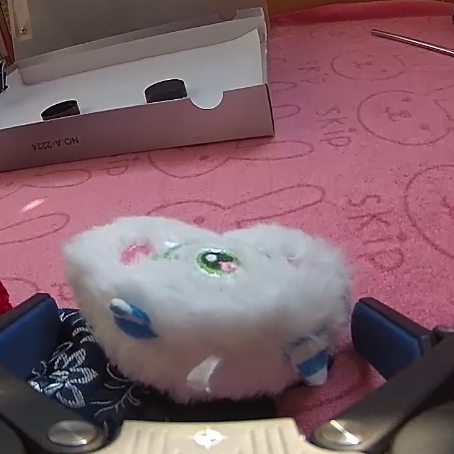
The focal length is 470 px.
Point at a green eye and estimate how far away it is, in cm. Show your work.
Position in the image: (217, 262)
Opposite edges: (197, 262), (237, 262)
Size in the image = 237 - 197 = 40 px
Physical size: about 1.1 cm
Distance from the camera = focal length * physical size / size in the image = 470 * 1.1 / 40 = 12.9 cm
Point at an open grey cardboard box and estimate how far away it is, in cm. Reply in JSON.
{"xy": [90, 146], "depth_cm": 30.7}
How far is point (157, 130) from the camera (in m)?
0.295
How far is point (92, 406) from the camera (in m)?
0.113
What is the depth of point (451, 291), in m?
0.160
